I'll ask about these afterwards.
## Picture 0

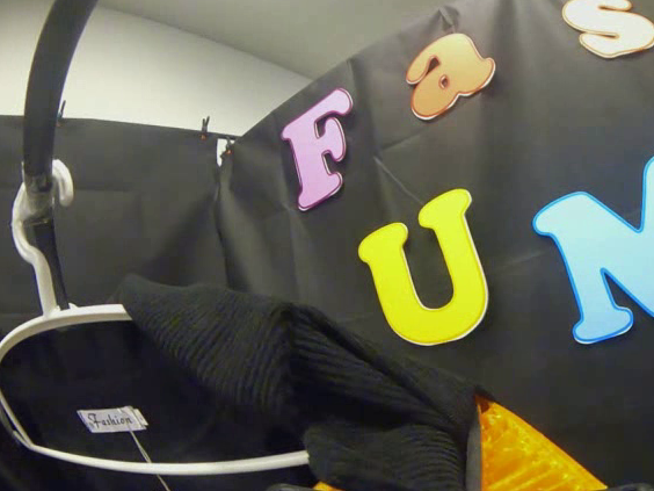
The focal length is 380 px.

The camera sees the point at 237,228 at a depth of 121 cm.
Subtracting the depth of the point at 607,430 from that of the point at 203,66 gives 202 cm.
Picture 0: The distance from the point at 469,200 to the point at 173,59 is 268 cm.
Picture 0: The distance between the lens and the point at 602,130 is 50 cm.
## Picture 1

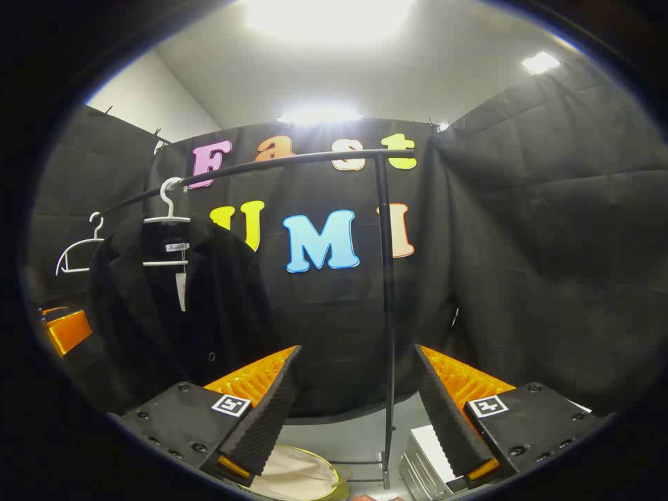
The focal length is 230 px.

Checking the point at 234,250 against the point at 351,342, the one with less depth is the point at 234,250.
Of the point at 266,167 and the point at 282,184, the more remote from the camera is the point at 282,184.
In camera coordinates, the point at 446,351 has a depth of 104 cm.
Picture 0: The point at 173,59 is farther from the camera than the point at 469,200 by 162 cm.
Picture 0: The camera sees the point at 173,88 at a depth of 225 cm.
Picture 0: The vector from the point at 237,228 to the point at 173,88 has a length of 176 cm.
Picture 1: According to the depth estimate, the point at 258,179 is 113 cm from the camera.
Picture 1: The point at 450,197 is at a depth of 104 cm.
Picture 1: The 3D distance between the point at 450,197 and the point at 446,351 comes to 100 cm.
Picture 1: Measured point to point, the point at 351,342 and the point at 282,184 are 100 cm apart.
